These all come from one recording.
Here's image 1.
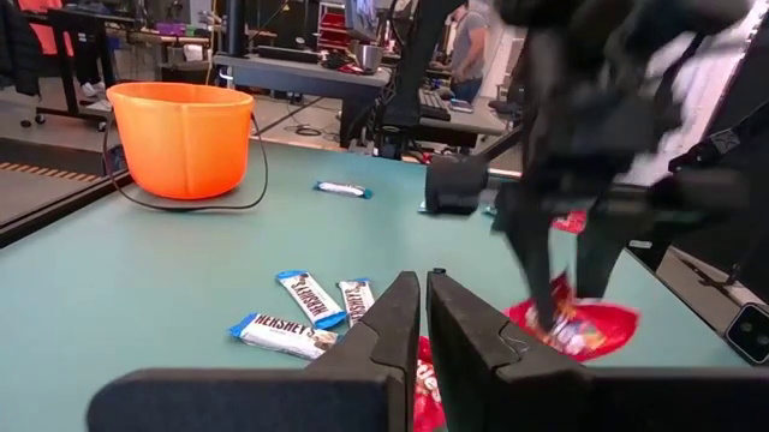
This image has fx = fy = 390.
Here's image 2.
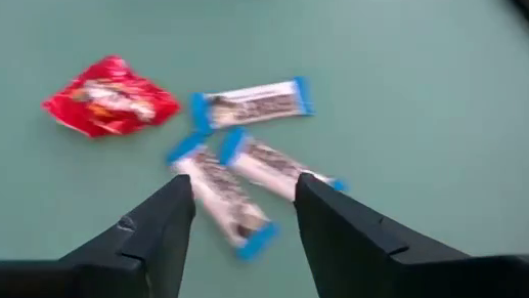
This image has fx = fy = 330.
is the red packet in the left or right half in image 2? left
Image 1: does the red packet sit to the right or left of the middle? right
